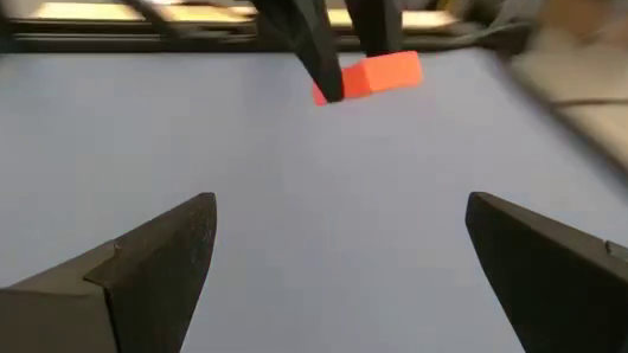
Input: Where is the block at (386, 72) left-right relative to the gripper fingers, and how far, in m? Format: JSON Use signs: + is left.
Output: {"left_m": -0.026}
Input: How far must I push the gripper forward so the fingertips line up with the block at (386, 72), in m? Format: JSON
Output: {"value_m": 0.074}
